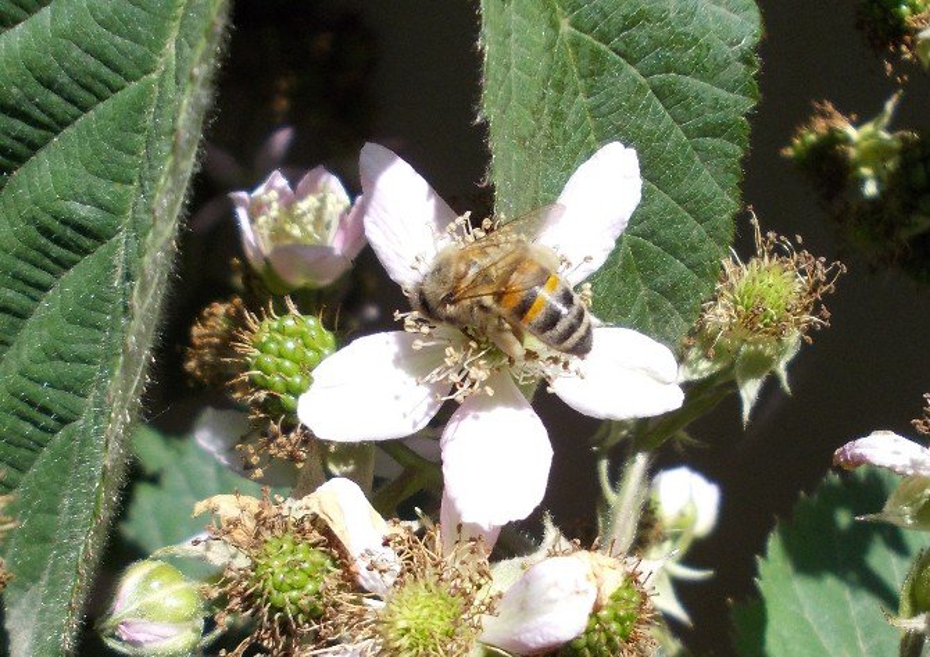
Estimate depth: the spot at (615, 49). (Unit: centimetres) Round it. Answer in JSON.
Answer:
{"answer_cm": 14}
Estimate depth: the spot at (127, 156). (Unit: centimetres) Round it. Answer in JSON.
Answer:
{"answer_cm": 13}
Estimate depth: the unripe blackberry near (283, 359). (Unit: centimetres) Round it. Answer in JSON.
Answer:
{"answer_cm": 15}
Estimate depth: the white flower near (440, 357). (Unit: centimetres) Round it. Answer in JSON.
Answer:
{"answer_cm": 15}
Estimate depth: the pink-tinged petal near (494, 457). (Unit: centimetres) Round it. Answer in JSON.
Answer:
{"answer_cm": 14}
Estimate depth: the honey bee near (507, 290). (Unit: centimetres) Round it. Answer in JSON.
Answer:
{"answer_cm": 14}
